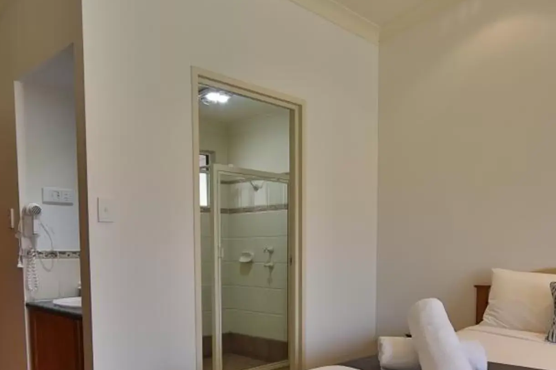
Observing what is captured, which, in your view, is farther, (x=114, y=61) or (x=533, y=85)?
(x=533, y=85)

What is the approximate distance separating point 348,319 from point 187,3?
2.37 metres

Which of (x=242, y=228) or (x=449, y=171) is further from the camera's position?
(x=242, y=228)

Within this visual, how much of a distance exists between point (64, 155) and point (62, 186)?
0.65 feet

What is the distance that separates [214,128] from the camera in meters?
5.29

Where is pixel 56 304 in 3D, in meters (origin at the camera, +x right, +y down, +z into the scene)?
(-1.26, 0.72, 2.76)

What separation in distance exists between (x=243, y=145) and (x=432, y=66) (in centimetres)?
212

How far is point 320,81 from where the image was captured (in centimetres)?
368

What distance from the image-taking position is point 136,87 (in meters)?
2.61

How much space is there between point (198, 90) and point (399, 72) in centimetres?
181

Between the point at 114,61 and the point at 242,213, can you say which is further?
the point at 242,213

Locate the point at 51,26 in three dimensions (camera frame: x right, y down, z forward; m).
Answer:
(-1.14, -0.75, 2.77)

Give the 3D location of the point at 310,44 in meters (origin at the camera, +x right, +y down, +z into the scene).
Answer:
(0.25, -0.91, 3.65)

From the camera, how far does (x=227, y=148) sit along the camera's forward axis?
5406mm

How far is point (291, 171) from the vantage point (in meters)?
3.47

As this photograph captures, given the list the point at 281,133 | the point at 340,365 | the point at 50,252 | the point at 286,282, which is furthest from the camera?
the point at 281,133

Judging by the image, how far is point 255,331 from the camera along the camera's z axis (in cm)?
437

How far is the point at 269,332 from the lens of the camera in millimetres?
4225

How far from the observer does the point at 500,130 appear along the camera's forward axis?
3300 millimetres

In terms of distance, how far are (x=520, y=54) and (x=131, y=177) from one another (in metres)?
2.56

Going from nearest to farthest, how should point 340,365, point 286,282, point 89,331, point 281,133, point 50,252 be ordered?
point 340,365 → point 89,331 → point 50,252 → point 286,282 → point 281,133

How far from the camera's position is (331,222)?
3.62 m

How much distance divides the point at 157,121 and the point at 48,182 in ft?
3.56
